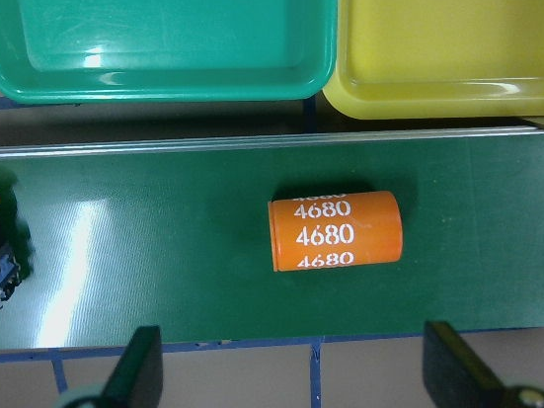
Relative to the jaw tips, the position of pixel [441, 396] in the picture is lower.
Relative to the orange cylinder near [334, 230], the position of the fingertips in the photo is lower.
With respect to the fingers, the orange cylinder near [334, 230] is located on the right.
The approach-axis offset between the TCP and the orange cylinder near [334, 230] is 12.8 centimeters.
